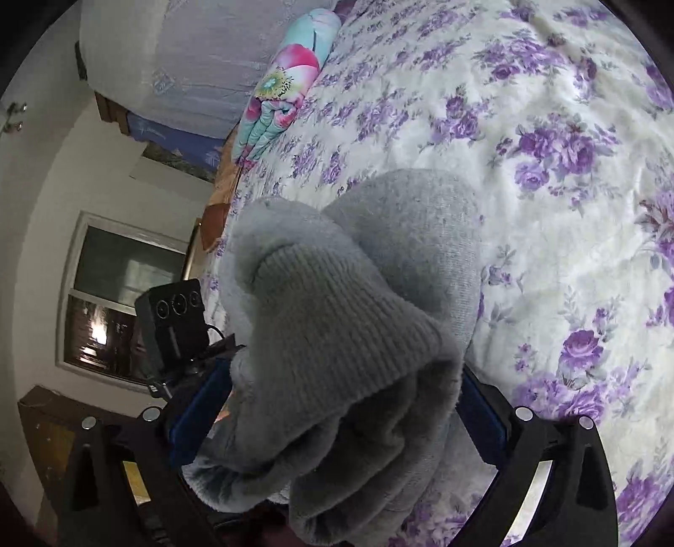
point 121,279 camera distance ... 1.429 m.
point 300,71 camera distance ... 0.405 m.
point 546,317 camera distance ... 0.074 m.
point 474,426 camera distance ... 0.075 m.
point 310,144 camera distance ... 0.357 m.
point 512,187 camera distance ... 0.095 m.
